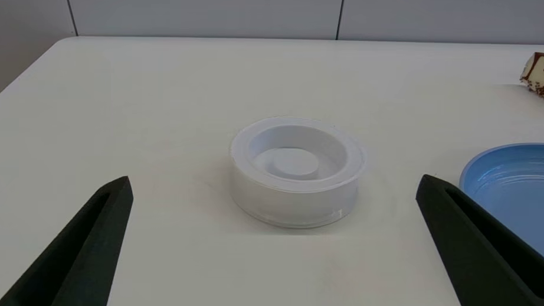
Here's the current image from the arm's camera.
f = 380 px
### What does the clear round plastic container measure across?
3.6 in

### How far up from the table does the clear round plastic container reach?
1.4 in

